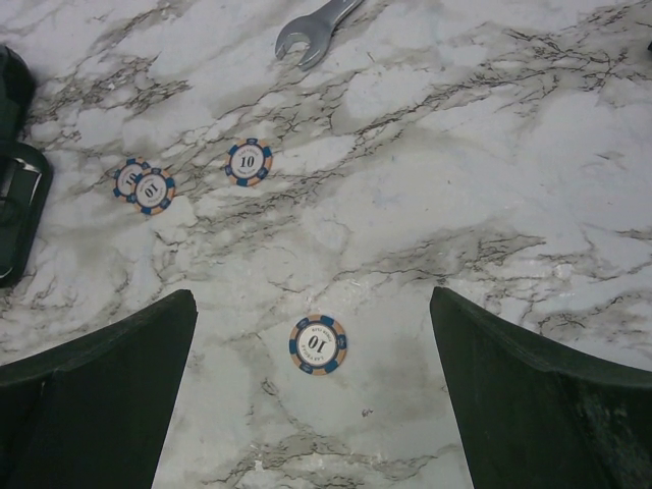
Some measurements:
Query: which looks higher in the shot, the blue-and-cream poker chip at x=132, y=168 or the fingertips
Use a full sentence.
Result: The blue-and-cream poker chip at x=132, y=168 is higher in the shot.
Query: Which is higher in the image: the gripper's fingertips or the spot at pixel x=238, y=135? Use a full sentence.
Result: The spot at pixel x=238, y=135 is higher in the image.
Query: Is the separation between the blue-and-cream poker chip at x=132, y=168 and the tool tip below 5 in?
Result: No
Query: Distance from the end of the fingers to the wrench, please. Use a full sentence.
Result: The Euclidean distance from the gripper fingertips to the wrench is 10.2 in.
